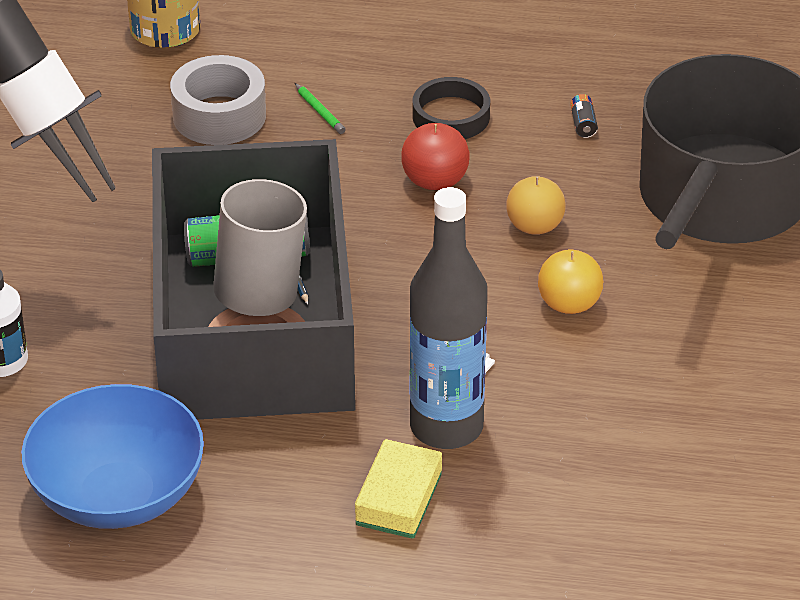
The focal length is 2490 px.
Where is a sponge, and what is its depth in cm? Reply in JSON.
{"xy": [398, 488], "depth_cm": 244.5}
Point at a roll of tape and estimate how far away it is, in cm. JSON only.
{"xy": [453, 90], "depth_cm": 295.8}
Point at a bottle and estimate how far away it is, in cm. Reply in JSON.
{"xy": [448, 334], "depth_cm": 242.3}
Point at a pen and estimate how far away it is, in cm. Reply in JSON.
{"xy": [320, 109], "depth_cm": 293.2}
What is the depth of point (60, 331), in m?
2.662
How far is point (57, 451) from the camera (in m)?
2.496
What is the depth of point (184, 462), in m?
2.485
